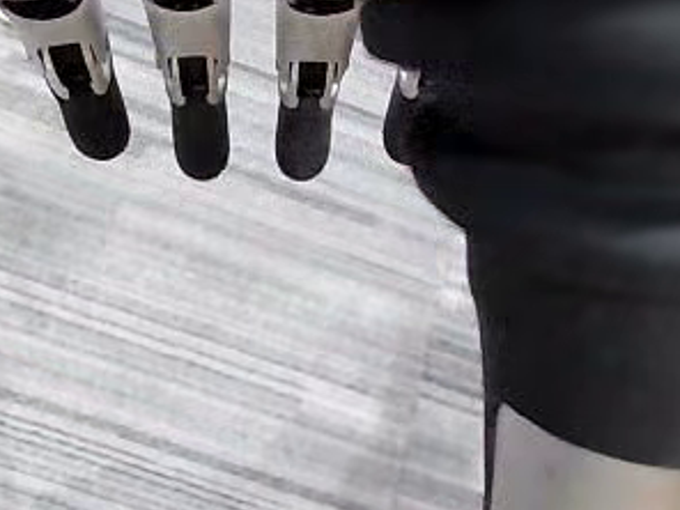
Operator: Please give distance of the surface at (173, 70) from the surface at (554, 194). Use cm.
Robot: Measured in 3D, the distance from the surface at (173, 70) to the surface at (554, 194) is 11.7 centimeters.
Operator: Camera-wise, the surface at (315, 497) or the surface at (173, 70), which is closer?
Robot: The surface at (315, 497) and the surface at (173, 70) differ in depth, and the closer of them is the surface at (173, 70).
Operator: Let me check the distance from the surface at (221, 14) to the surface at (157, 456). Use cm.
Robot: Between the surface at (221, 14) and the surface at (157, 456), the distance is 48.9 centimeters.
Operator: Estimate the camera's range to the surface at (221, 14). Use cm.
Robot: The camera sees the surface at (221, 14) at a depth of 14.8 centimeters.
